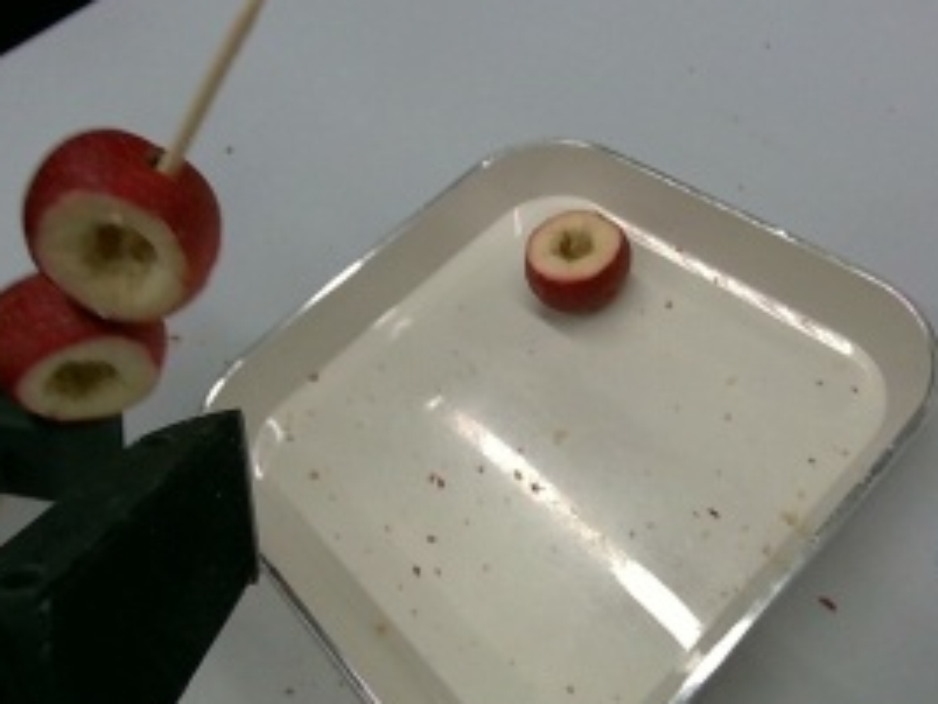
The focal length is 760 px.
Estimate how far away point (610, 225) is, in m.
0.211
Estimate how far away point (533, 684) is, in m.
0.165
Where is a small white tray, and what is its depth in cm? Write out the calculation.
Pixel: (558, 485)
Endpoints: (337, 658), (768, 227)
Apparent size = sqrt((768 - 337)^2 + (658 - 227)^2) = 610 px
Physical size ≈ 15.0 cm
Depth = focal length * physical size / apparent size = 760 * 15.0 / 610 = 18.7 cm
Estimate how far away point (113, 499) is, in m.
0.070
